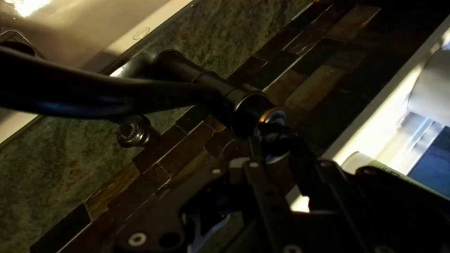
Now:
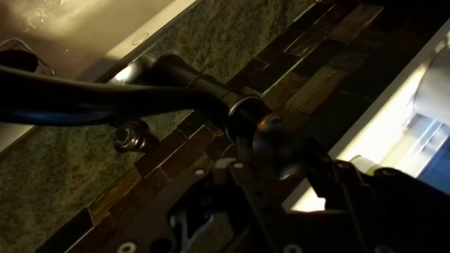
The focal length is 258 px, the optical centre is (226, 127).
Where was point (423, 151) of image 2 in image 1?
[414, 148]
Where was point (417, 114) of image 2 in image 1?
[410, 113]
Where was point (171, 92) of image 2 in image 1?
[182, 86]
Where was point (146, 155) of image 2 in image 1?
[145, 151]
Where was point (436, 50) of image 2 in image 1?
[431, 52]
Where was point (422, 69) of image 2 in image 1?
[418, 70]
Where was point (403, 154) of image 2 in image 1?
[397, 151]
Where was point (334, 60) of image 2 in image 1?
[332, 59]
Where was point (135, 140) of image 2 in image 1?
[139, 135]
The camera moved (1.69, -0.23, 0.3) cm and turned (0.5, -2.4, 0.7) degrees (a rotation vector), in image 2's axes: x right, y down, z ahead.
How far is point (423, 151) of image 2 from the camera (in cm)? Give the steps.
Match in image 1: (414, 148)
Lens distortion: small
With the camera's turn undone = (414, 148) rotated by (-0.5, 2.4, -0.7) degrees = (431, 149)
Parallax in x = 431 − 423 = 8 px, too small to triangulate
Depth ≈ 39.0 cm
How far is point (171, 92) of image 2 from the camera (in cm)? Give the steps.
Match in image 1: (182, 86)
Lens distortion: small
With the camera's turn undone = (182, 86) rotated by (-0.5, 2.4, -0.7) degrees = (193, 89)
Parallax in x = 193 − 171 = 22 px
Pixels from centre = 193 − 226 = -33 px
Depth = (focal length × move right − pixels from centre × move ahead) ÷ parallax = (258 × 1.69 − (-33) × 0.3) ÷ 22 = (436.02 − (-9.9)) ÷ 22 = 445.92 ÷ 22 = 20.3 cm
